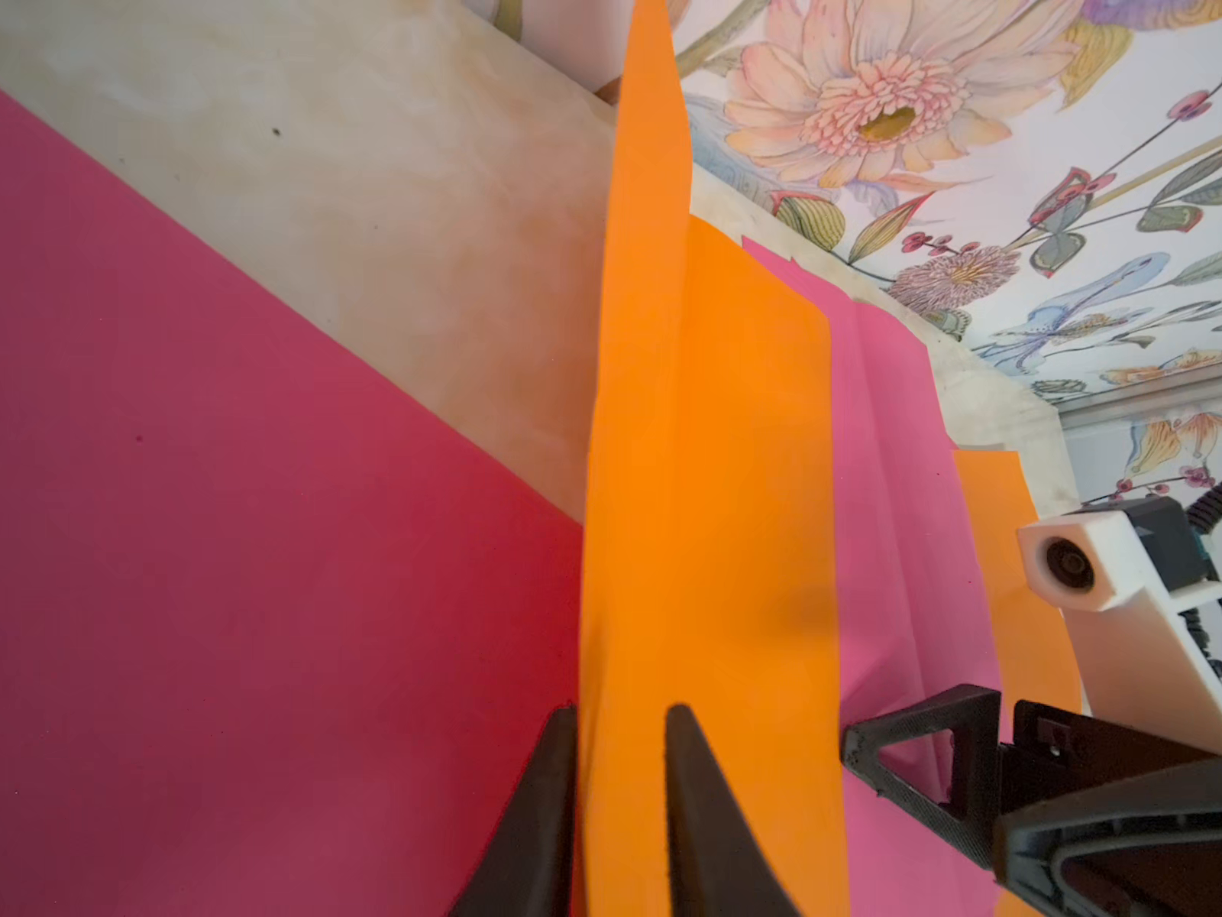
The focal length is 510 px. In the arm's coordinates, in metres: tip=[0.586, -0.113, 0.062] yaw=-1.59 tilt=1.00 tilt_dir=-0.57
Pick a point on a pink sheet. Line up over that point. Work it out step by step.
Pink sheet: at (909, 578)
Spot straight below the gripper: (509, 711)
Offset right in the image ≈ 0.230 m
Offset up in the image ≈ 0.043 m
Image right, in the arm's axes = (cos(yaw), sin(yaw)) = (cos(-1.59), sin(-1.59)) = (-0.019, -1.000)
Image up, in the arm's axes = (-sin(yaw), cos(yaw)) = (1.000, -0.019)
Move = offset right · image right + offset up · image up = 0.230 · (-0.019, -1.000) + 0.043 · (1.000, -0.019) = (0.039, -0.231) m
New position = tip + move = (0.586, -0.113) + (0.039, -0.231) = (0.625, -0.344) m
Distance to move = √(0.039² + (-0.231)²) = 0.234 m
Lined up to begin with (within 0.02 m)? 0.234 ≥ 0.02, so no
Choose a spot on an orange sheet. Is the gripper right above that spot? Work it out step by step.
Orange sheet: at (710, 523)
Spot straight below the gripper: (509, 711)
Offset right in the image ≈ 0.074 m
Offset up in the image ≈ 0.052 m
Image right, in the arm's axes = (cos(yaw), sin(yaw)) = (cos(-1.59), sin(-1.59)) = (-0.019, -1.000)
Image up, in the arm's axes = (-sin(yaw), cos(yaw)) = (1.000, -0.019)
Move = offset right · image right + offset up · image up = 0.074 · (-0.019, -1.000) + 0.052 · (1.000, -0.019) = (0.051, -0.075) m
New position = tip + move = (0.586, -0.113) + (0.051, -0.075) = (0.637, -0.188) m
Distance to move = √(0.051² + (-0.075)²) = 0.091 m
Lined up (within 0.02 m)? 0.091 ≥ 0.02, so no
